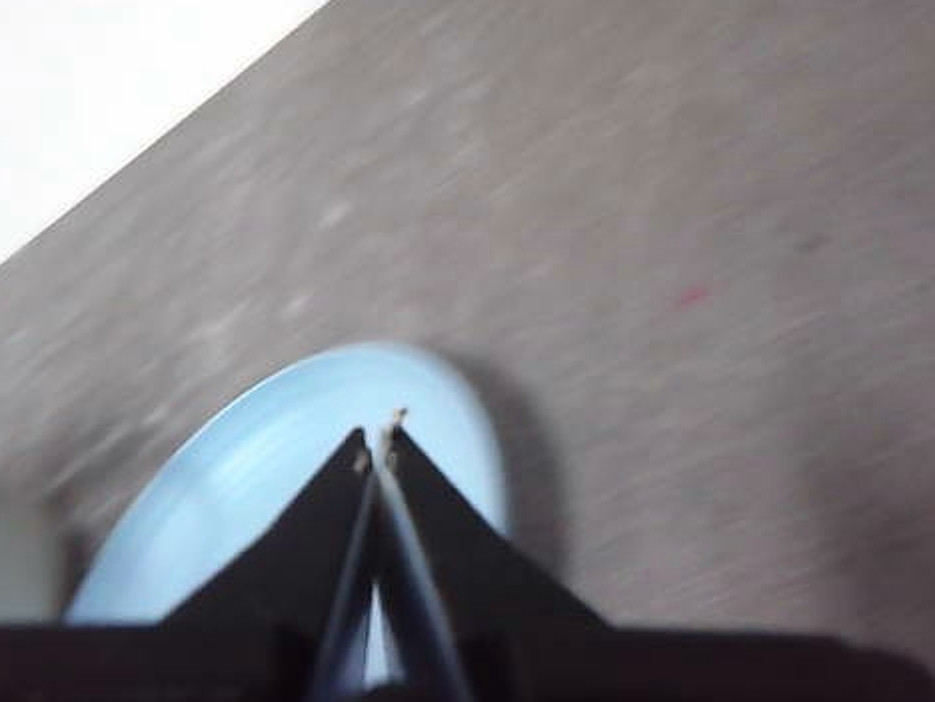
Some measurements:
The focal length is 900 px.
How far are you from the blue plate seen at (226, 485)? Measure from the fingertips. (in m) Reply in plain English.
Measured at the fingertips, my distance to the blue plate seen at (226, 485) is 0.252 m.

